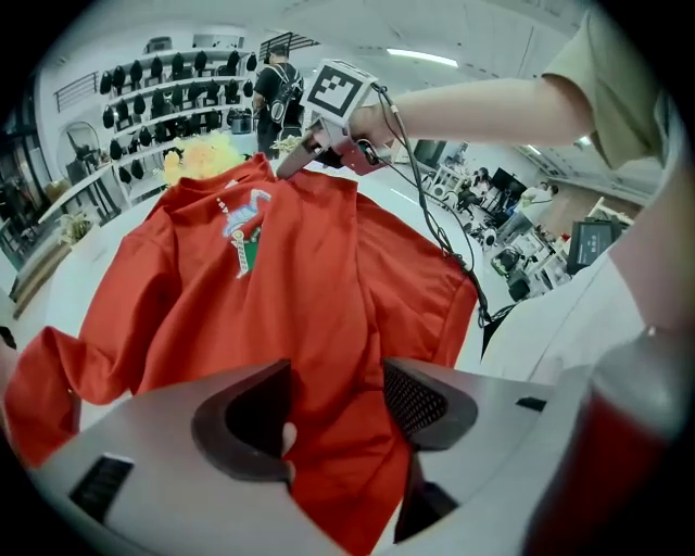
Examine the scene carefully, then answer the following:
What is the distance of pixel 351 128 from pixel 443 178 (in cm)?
431.4

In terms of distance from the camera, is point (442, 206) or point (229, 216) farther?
point (442, 206)

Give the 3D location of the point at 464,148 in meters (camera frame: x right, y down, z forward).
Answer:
(4.319, -4.659, 4.130)

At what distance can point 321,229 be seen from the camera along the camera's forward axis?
195 millimetres

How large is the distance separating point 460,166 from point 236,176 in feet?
16.539

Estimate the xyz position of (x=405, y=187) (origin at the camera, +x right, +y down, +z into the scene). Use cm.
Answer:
(137.7, -202.3, 325.0)

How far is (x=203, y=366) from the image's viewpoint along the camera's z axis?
0.092 meters

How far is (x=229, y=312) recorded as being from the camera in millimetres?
125

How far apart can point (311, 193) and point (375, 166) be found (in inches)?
4.20

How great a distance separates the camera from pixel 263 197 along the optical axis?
0.687 feet

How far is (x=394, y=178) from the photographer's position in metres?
3.483

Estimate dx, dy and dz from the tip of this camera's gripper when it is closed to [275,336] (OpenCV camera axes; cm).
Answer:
(-6.1, -0.8, 0.7)

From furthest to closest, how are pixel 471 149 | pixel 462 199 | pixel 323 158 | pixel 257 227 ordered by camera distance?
pixel 471 149 > pixel 462 199 > pixel 323 158 > pixel 257 227

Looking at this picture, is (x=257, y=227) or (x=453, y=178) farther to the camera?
(x=453, y=178)

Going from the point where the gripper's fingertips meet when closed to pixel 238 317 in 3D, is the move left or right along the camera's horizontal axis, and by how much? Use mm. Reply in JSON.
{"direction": "left", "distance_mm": 98}

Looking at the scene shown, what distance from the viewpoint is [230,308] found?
0.415ft

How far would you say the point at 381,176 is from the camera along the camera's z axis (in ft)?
10.900

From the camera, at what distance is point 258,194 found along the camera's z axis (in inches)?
8.24

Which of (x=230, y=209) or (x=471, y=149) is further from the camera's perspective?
(x=471, y=149)

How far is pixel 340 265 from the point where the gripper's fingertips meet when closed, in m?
0.089

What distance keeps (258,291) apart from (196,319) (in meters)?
0.062

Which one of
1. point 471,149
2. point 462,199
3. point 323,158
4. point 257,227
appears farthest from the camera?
point 471,149

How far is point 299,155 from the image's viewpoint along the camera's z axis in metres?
0.200

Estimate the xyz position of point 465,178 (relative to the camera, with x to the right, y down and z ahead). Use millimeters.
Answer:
(2732, -2234, 2837)

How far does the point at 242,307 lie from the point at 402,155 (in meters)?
6.595

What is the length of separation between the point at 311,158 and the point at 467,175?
477.0 cm
